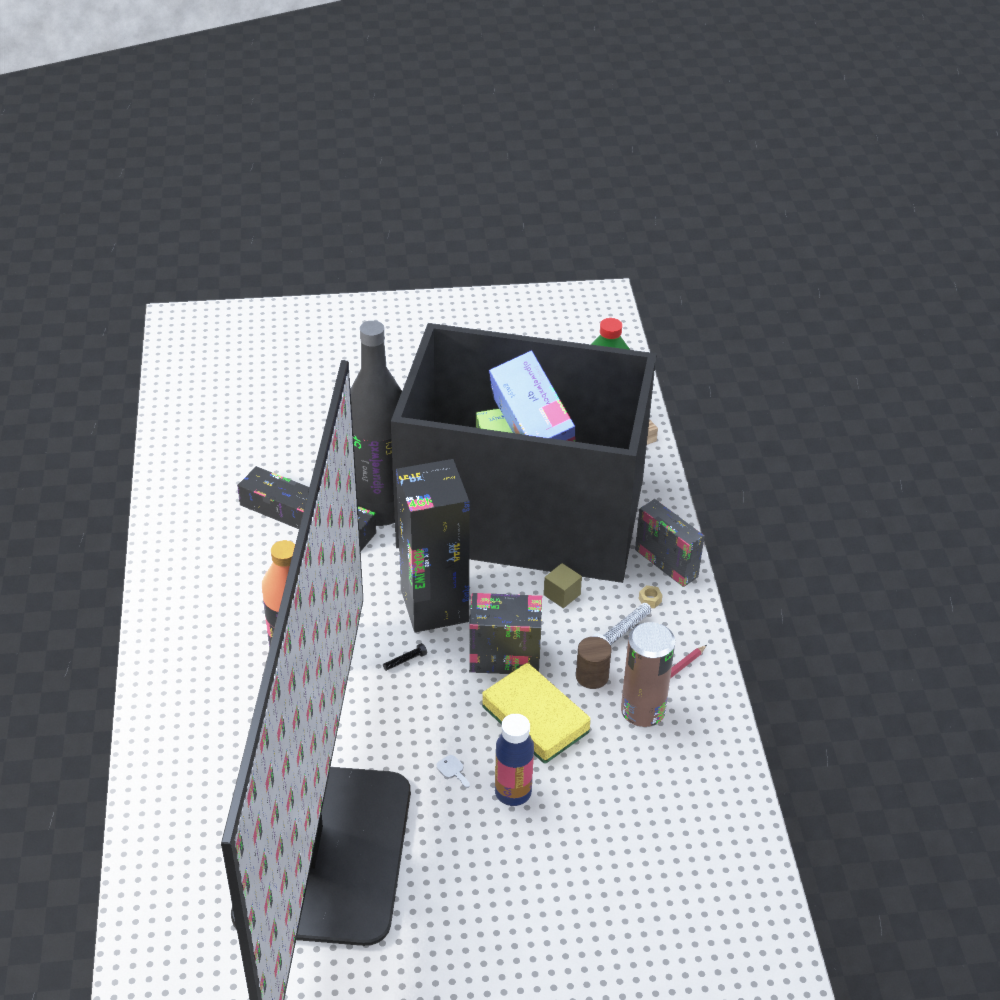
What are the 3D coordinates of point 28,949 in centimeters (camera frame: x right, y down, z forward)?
(-70.9, 67.5, 239.6)

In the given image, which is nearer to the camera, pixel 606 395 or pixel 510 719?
pixel 510 719

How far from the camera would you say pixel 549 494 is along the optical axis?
1967 mm

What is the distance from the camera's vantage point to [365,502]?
6.862 feet

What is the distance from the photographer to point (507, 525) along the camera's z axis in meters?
2.018

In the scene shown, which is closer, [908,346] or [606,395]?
[606,395]

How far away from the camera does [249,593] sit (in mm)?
2025

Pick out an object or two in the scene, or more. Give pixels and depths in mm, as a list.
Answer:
- nut (650, 592): 2029 mm
- box (504, 632): 1883 mm

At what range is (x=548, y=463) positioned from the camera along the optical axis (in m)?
1.931

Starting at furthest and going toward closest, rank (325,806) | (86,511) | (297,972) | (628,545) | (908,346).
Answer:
(908,346)
(86,511)
(628,545)
(325,806)
(297,972)

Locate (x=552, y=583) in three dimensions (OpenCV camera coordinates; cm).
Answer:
(6.6, 10.5, 200.2)

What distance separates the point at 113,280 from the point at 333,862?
2.198m

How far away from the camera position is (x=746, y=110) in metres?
4.200

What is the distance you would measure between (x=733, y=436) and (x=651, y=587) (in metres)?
1.293

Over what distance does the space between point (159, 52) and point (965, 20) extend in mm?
2286

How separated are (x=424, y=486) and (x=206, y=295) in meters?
1.860

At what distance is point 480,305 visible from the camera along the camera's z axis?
8.099ft

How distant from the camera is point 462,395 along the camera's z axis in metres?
2.137
